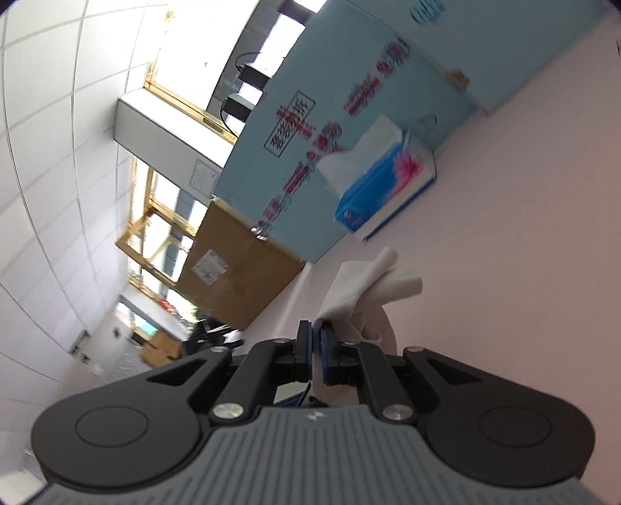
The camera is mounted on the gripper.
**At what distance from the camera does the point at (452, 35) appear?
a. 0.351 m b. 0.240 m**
b

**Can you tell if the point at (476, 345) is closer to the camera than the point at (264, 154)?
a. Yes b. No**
a

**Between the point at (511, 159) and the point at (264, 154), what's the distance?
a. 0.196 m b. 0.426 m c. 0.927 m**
b

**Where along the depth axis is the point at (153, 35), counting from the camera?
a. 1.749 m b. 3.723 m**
a

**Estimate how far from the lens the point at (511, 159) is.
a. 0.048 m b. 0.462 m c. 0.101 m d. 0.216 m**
d

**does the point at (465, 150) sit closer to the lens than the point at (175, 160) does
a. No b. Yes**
b

